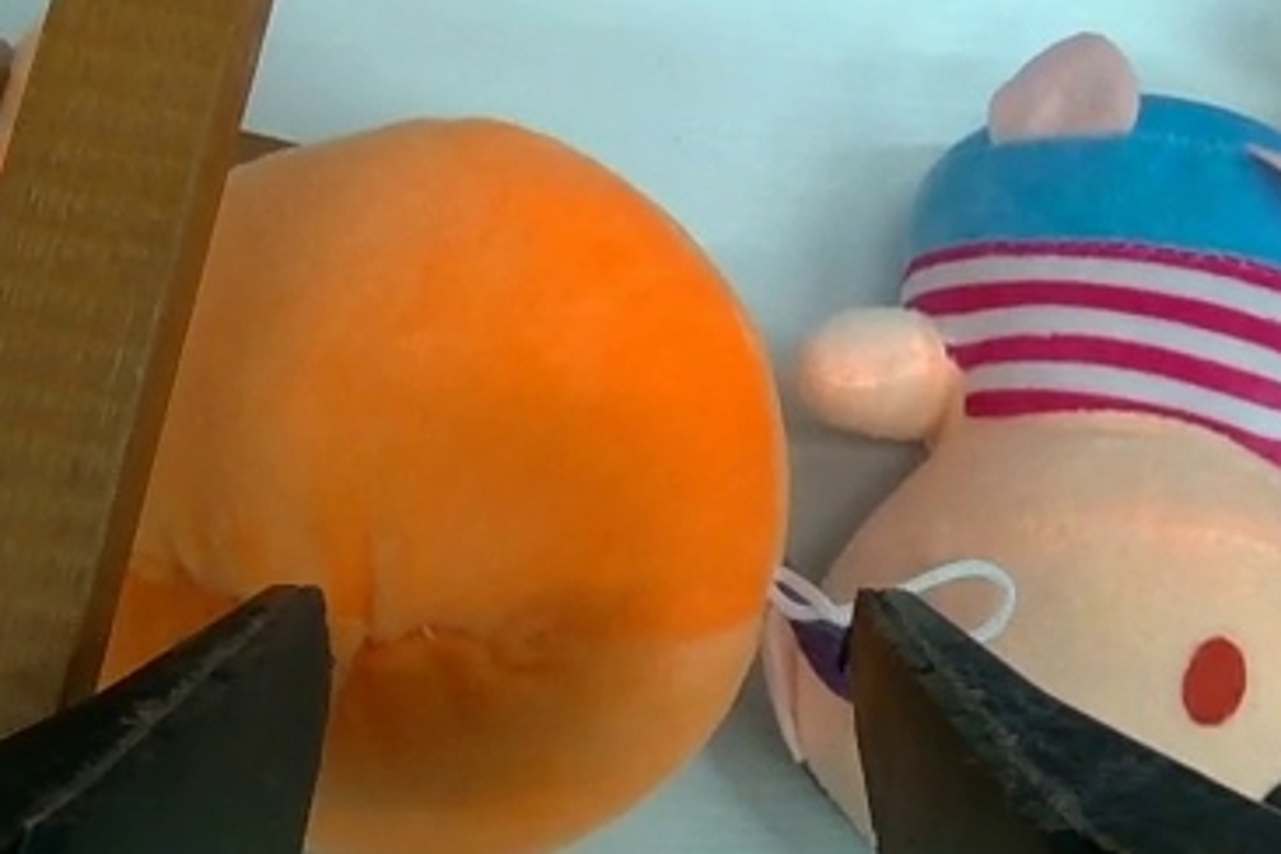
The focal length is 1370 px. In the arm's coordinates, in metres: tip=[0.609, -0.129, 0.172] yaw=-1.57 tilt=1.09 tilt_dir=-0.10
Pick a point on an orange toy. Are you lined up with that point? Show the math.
Orange toy: pixel (477, 407)
Going straight down, the gripper lands at: (552, 632)
Offset right in the picture: about -0.010 m
Offset up in the picture: about 0.029 m
Picture right, in the arm's axes = (cos(yaw), sin(yaw)) = (cos(-1.57), sin(-1.57)) = (0.001, -1.000)
Picture up, in the arm's axes = (-sin(yaw), cos(yaw)) = (1.000, 0.001)
Move = offset right * picture right + offset up * picture up = -0.010 * (0.001, -1.000) + 0.029 * (1.000, 0.001) = (0.029, 0.010) m
Goal = tip + move = (0.609, -0.129) + (0.029, 0.010) = (0.638, -0.119) m
Distance to move = sqrt(0.029^2 + 0.010^2) = 0.031 m
Lined up (within 0.02 m)? 0.031 >= 0.02, so no
